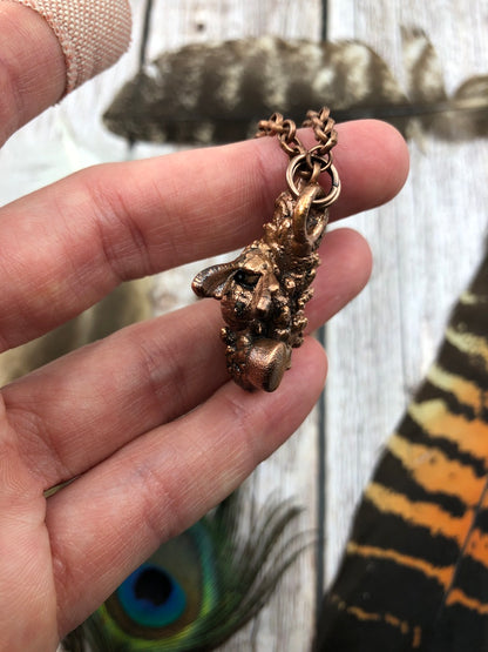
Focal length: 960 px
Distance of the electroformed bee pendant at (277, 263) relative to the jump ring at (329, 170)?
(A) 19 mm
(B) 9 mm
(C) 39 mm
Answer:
(A)
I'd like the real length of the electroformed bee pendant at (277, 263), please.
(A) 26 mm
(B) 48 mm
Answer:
(B)
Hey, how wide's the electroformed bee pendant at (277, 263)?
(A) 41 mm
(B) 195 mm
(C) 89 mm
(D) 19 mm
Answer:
(D)
